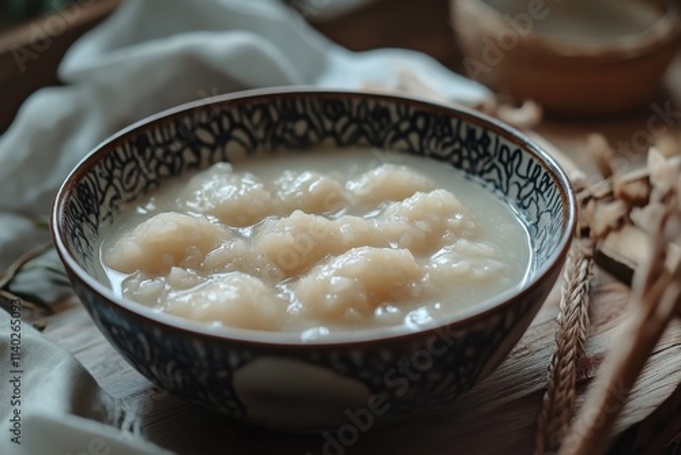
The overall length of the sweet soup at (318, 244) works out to 6 in.
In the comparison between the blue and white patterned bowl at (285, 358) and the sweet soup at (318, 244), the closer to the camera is the blue and white patterned bowl.
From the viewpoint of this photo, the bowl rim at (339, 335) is 15 in away.
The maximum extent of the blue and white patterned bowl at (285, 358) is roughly 6 in.
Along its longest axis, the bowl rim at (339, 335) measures 6 in.
